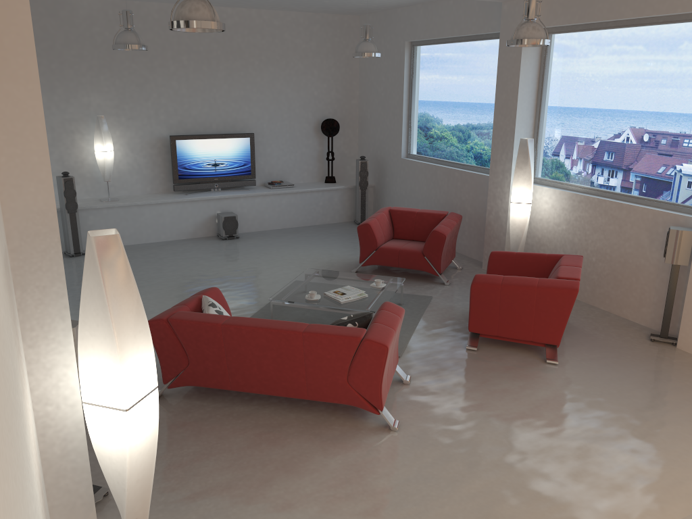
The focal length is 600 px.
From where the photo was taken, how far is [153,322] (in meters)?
4.32

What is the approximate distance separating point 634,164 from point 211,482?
511 cm

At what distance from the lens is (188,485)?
3659 mm

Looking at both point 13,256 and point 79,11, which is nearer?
point 13,256

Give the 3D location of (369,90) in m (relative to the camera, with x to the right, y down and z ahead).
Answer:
(0.41, -2.95, 10.47)

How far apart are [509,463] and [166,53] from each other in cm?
790

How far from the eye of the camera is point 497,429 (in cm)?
428

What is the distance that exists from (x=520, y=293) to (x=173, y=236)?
19.3 ft

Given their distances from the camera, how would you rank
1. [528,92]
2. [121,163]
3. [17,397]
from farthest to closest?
1. [121,163]
2. [528,92]
3. [17,397]

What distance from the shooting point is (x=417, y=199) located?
954 centimetres

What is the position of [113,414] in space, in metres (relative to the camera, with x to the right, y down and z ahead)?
(-0.97, 0.65, 2.51)

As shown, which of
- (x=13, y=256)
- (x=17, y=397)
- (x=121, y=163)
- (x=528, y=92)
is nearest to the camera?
(x=17, y=397)

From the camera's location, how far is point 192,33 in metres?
9.27

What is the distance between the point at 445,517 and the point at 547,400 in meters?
1.67

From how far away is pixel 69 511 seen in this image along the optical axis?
9.48 feet

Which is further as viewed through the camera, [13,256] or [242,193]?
[242,193]

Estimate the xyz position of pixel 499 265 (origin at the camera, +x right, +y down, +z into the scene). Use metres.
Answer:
(1.60, 0.06, 6.23)

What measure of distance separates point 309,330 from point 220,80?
671 centimetres

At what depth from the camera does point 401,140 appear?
9.77m

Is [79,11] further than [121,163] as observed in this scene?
No

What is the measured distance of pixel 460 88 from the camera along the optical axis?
8.48m

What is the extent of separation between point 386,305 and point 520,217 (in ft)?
9.72

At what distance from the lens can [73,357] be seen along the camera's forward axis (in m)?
2.71
